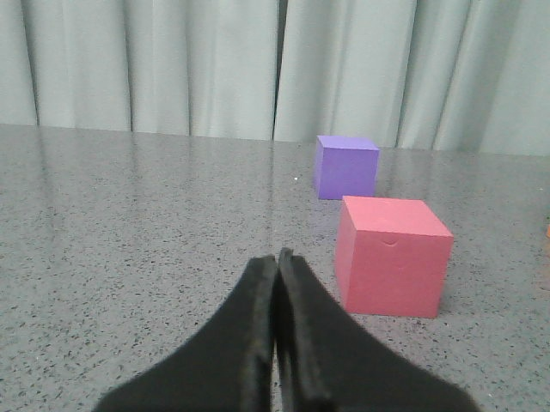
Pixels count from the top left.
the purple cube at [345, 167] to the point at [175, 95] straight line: 363 mm
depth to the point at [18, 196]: 425 mm
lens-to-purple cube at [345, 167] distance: 457 mm
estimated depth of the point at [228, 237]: 367 mm
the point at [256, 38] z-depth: 666 mm
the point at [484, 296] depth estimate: 303 mm
